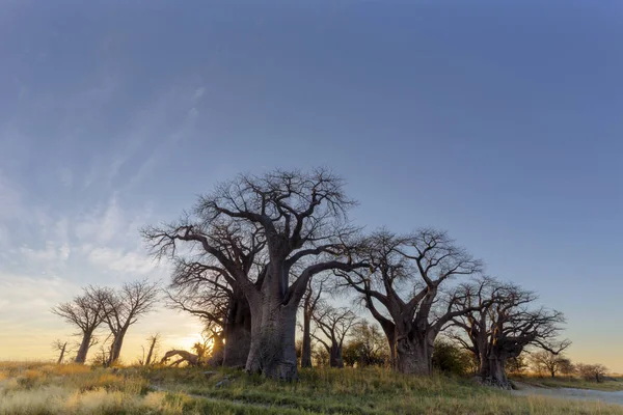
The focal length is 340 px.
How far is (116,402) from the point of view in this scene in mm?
7574

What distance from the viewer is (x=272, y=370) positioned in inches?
580

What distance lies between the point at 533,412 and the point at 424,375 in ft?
38.2

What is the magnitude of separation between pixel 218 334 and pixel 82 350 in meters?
19.0

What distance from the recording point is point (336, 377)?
15.8m

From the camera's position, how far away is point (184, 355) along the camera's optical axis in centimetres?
2762

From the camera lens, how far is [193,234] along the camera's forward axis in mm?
17641

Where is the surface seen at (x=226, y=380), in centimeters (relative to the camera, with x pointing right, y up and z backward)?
(-329, -673, -1330)

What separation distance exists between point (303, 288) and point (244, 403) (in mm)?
6841

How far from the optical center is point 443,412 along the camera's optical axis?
9.55 meters

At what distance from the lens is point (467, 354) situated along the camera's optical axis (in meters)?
35.2

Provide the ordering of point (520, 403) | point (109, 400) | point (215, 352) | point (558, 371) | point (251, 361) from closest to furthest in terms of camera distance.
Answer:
point (109, 400), point (520, 403), point (251, 361), point (215, 352), point (558, 371)

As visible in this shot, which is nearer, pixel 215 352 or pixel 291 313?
pixel 291 313

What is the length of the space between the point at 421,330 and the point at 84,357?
107 feet

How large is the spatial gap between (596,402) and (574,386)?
28.5 metres

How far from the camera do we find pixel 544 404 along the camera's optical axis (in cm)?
1160

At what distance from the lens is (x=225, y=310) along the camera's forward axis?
2342 centimetres

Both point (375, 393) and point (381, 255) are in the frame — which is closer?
point (375, 393)

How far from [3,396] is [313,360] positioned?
38283 mm

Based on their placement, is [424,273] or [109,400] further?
[424,273]

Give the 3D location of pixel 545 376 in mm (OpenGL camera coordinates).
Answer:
(30616, -22063, -44688)

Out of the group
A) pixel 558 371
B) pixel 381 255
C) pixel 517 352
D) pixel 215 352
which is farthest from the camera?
pixel 558 371

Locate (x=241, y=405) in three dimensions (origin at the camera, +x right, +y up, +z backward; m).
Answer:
(-1.71, -4.82, -8.32)
